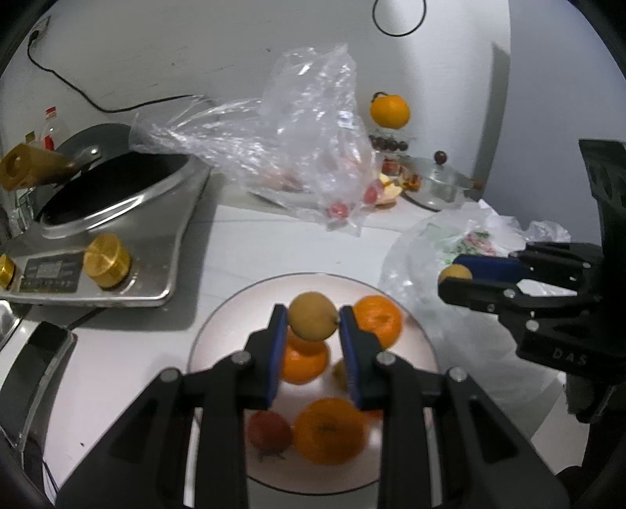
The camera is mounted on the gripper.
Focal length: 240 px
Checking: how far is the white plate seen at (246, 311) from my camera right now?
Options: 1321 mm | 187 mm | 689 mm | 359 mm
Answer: 187 mm
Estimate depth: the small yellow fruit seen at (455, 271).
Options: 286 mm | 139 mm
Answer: 139 mm
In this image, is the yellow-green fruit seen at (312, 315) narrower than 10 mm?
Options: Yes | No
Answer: No
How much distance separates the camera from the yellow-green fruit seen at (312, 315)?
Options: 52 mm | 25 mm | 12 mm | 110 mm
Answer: 110 mm
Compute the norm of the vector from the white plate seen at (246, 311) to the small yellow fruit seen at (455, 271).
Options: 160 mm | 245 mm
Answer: 160 mm
